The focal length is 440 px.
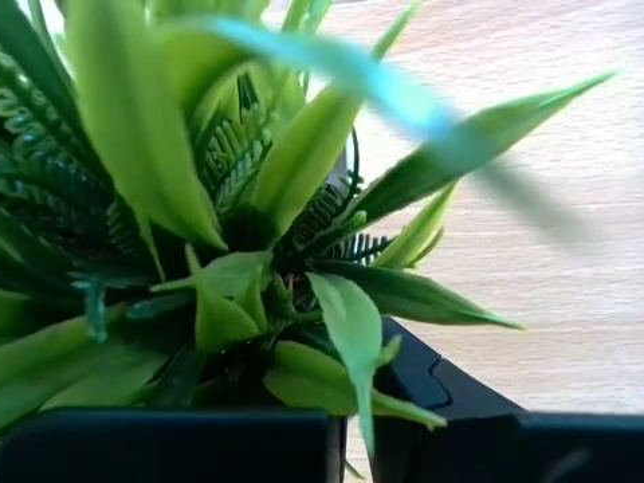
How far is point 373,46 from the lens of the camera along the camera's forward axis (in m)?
0.173

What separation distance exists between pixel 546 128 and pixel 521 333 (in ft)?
0.255

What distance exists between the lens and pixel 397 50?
0.174 m

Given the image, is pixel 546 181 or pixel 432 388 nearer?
pixel 432 388

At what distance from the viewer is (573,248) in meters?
0.162

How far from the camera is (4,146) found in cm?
7.6

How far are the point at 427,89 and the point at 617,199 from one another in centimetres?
8.1

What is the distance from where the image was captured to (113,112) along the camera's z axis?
0.066m

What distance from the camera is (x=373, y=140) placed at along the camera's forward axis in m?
0.171

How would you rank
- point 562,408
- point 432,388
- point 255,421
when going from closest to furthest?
point 255,421, point 432,388, point 562,408

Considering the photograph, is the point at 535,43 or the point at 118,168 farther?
the point at 535,43

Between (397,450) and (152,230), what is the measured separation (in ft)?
0.182

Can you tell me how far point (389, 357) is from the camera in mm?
74

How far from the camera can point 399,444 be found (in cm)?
6.6

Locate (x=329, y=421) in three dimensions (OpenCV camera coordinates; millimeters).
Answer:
(1, 14, 35)

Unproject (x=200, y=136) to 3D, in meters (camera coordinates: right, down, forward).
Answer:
(-0.023, -0.020, 0.081)

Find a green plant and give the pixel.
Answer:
[209,201]

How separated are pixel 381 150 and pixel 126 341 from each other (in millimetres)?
123
